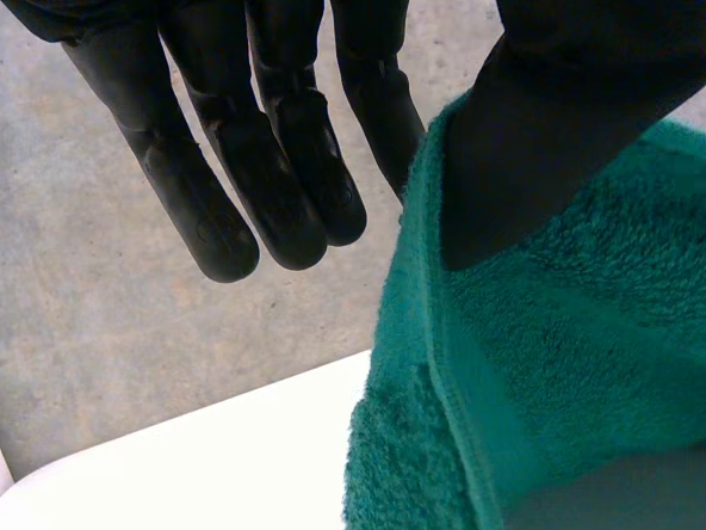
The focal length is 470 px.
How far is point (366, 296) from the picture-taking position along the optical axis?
64.8 centimetres

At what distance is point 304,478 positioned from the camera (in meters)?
0.40

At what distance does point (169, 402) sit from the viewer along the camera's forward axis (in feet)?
1.95

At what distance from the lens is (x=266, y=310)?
2.026ft

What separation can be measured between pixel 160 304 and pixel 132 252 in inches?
2.87

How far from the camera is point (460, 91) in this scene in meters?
0.67

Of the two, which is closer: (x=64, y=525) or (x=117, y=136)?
(x=64, y=525)

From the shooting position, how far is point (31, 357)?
0.56 meters

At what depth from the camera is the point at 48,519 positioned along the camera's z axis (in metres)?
0.43

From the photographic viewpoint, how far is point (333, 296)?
2.090 ft

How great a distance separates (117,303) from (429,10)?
569 millimetres

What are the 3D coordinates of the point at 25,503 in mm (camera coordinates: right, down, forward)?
(-340, 248, 477)

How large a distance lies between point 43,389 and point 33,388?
0.035 feet

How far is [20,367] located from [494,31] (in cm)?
76.6

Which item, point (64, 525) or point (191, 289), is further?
point (191, 289)

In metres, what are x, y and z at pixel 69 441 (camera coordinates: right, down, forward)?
(-0.351, 0.218, 0.570)

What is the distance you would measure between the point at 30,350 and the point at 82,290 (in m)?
0.09

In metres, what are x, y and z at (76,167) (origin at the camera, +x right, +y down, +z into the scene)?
(-0.330, -0.116, 0.557)

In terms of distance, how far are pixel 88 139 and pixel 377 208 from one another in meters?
0.37

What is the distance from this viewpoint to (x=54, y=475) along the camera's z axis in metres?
0.53
